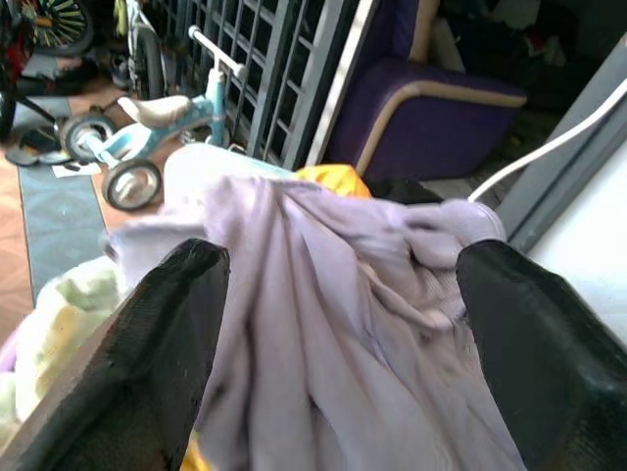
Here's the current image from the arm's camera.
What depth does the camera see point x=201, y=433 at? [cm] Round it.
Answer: Roughly 15cm.
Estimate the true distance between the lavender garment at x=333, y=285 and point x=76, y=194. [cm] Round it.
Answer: Roughly 119cm.
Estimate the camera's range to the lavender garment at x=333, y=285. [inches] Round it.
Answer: Roughly 9in.
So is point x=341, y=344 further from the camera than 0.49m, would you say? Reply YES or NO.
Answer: NO.
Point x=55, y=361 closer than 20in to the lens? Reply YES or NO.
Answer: YES.
